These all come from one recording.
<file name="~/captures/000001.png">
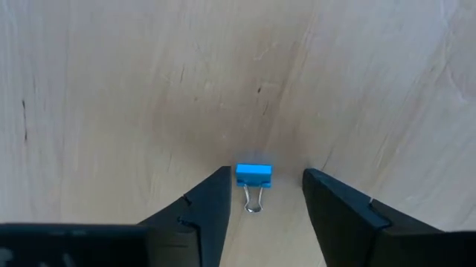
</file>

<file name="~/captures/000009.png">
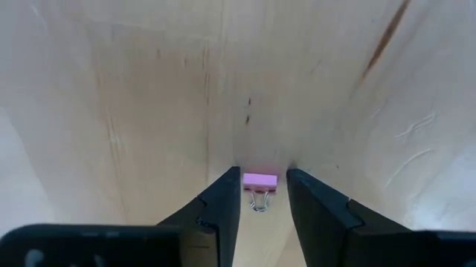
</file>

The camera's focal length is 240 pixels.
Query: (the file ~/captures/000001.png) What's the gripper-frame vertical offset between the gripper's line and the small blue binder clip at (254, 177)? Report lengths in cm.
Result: up: 0.5 cm
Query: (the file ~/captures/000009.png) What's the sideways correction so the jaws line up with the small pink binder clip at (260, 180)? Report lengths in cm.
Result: left: 0.1 cm
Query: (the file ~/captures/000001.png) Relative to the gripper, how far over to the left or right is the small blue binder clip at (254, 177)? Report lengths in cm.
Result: left: 0.4 cm
